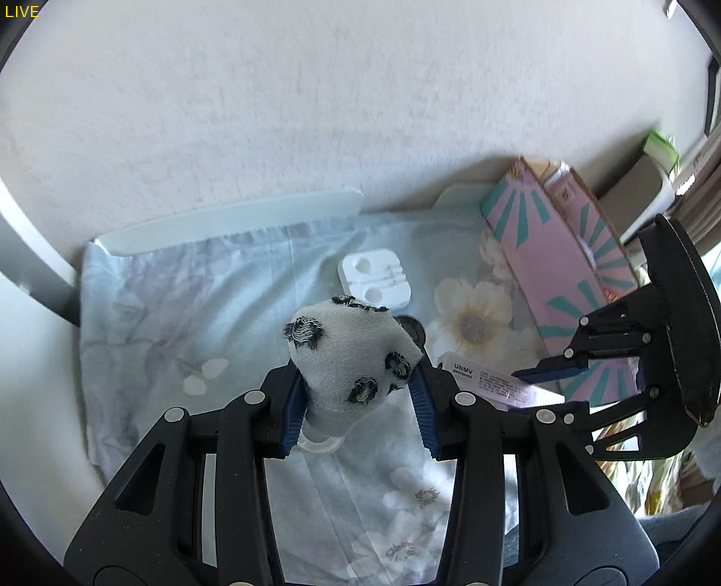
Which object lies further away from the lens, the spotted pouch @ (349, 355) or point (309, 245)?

Point (309, 245)

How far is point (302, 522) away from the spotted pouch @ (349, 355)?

204 mm

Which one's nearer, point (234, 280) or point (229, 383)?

Point (229, 383)

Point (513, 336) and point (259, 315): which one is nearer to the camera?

Point (259, 315)

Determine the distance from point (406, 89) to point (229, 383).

284 mm

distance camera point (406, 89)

173 mm

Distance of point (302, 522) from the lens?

177 mm

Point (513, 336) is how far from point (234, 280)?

323 mm

